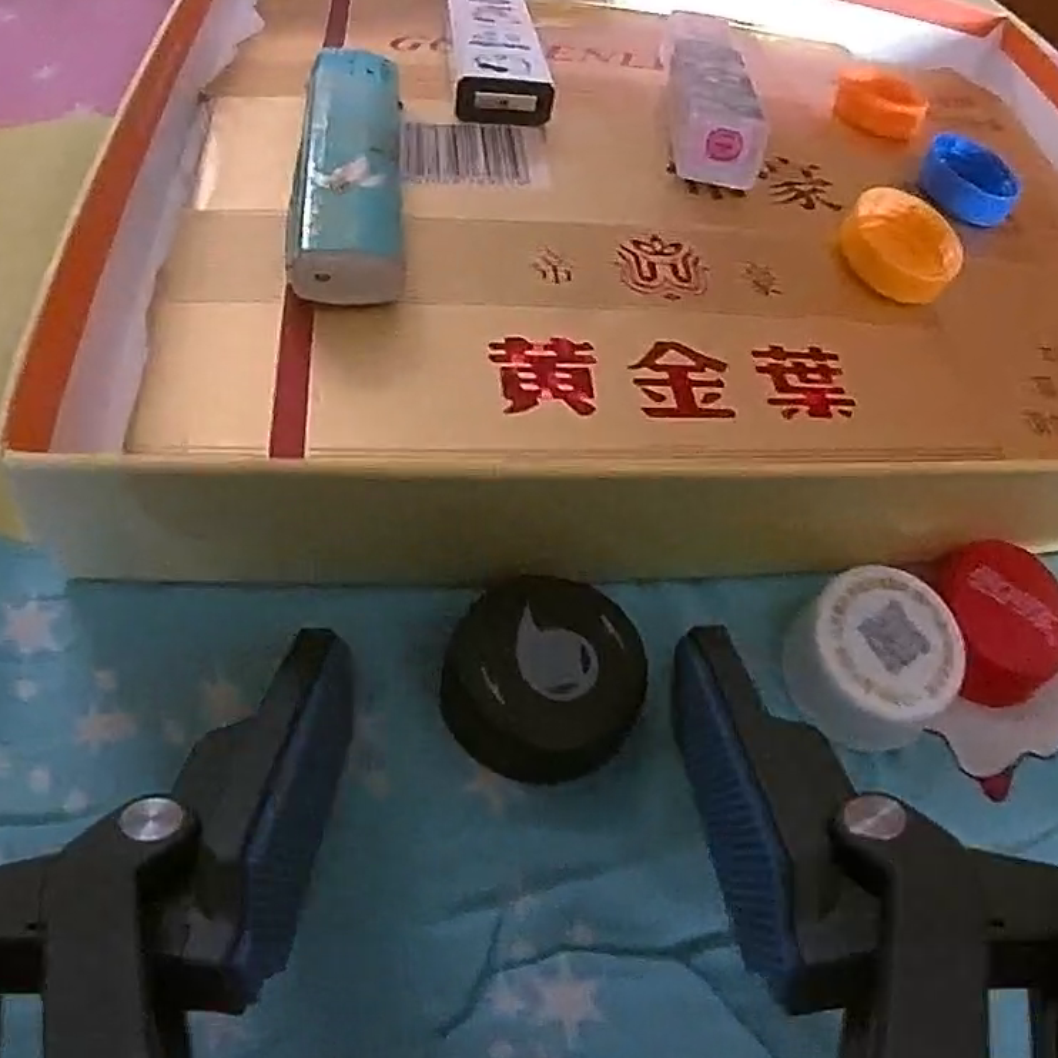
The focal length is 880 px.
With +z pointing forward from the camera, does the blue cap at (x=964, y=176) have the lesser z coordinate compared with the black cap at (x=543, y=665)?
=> no
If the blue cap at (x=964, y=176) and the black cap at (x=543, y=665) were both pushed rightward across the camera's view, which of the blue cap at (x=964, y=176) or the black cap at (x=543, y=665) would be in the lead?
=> the blue cap
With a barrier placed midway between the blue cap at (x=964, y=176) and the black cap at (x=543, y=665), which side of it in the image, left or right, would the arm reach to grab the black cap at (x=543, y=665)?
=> left
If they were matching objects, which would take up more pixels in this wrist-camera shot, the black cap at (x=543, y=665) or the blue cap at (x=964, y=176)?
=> the black cap
